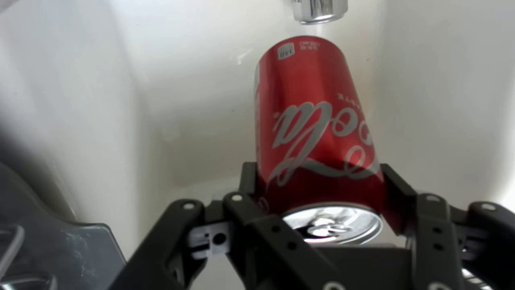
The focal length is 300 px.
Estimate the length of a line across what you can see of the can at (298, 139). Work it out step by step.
Real size ≈ 5.8 cm
Endpoints: (256, 140), (371, 139)
Size in pixels = √((371 − 256)² + (140 − 139)²) = 115 px
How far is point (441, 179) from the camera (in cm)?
30.8
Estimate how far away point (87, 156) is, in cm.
21.5
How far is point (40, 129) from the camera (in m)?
0.172
